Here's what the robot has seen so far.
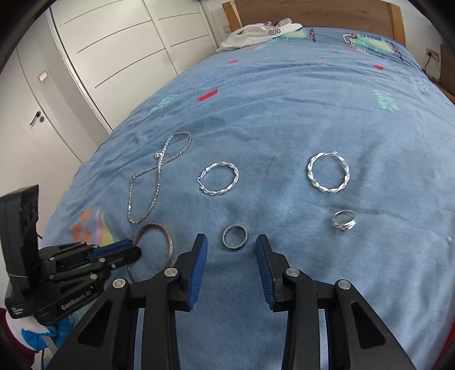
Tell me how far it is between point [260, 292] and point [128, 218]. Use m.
0.168
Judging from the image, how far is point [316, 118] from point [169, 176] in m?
0.193
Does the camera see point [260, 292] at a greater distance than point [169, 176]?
no
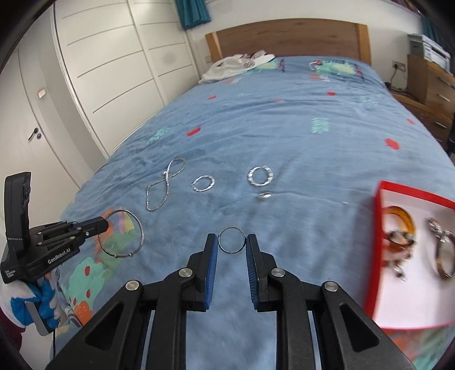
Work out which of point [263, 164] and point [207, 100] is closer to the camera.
point [263, 164]
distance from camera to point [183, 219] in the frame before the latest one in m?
0.159
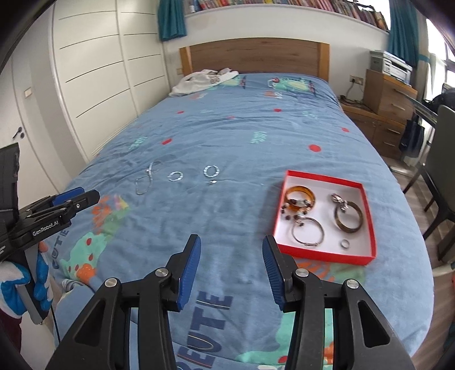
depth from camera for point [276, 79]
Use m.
1.173
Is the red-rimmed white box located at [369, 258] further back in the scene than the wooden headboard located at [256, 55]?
no
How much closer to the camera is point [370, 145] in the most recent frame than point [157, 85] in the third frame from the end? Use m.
0.443
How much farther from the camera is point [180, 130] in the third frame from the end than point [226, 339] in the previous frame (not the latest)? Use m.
0.115
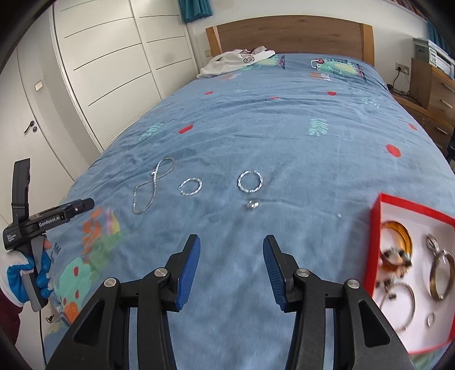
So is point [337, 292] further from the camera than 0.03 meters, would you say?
yes
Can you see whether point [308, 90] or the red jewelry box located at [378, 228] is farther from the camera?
point [308, 90]
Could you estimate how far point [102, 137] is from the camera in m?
0.898
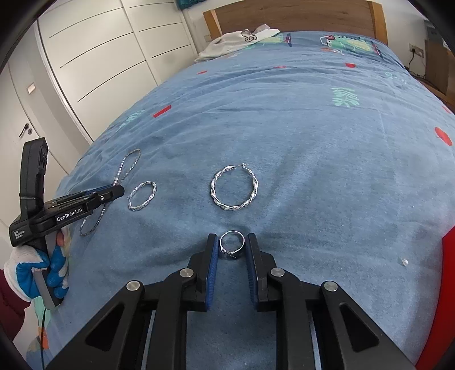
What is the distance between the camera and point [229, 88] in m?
0.306
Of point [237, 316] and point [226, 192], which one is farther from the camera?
point [226, 192]
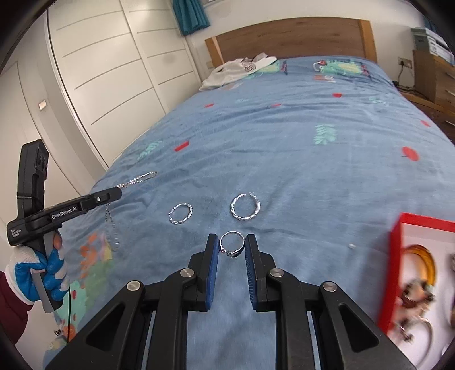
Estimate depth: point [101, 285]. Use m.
0.212
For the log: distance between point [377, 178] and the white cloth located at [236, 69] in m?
1.241
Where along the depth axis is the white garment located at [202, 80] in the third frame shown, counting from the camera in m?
1.283
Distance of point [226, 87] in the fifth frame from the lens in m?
0.319
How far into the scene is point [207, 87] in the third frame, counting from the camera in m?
1.262
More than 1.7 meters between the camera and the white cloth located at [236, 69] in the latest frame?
no
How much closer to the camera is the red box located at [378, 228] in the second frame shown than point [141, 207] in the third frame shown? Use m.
0.254
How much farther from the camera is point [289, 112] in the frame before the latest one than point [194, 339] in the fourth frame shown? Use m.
0.049
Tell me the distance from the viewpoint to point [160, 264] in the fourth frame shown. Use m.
0.221
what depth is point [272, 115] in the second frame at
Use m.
0.456
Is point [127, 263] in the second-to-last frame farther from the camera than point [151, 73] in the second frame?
no
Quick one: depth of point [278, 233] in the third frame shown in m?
0.330
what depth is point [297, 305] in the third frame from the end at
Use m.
0.063
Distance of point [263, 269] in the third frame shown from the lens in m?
0.282
